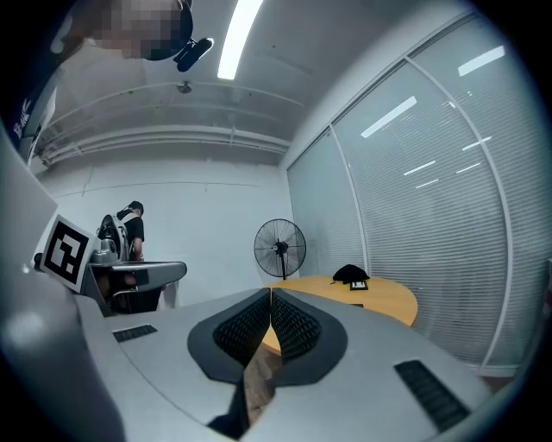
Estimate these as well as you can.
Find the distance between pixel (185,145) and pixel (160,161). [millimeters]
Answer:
485
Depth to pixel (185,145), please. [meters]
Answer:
1.773
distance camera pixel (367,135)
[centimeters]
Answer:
88.1
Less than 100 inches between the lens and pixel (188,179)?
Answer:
yes
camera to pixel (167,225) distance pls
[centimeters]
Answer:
145.6
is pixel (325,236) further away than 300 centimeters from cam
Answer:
no
